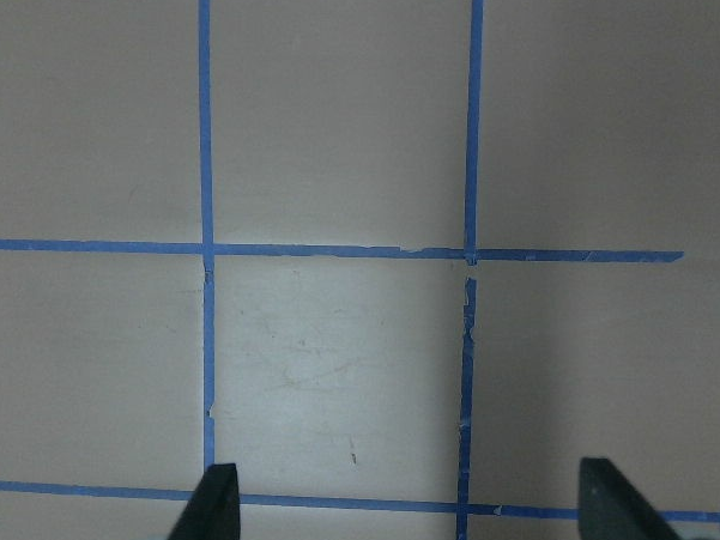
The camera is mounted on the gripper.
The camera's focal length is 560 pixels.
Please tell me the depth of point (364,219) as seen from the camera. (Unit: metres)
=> about 0.501 m
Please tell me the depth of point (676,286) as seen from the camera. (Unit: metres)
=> about 0.490 m
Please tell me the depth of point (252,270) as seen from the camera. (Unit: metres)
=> about 0.511 m
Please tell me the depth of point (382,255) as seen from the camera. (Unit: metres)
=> about 0.503 m
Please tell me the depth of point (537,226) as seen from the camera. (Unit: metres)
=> about 0.493 m
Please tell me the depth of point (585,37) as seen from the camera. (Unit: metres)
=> about 0.477 m
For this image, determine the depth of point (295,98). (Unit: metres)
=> about 0.496 m
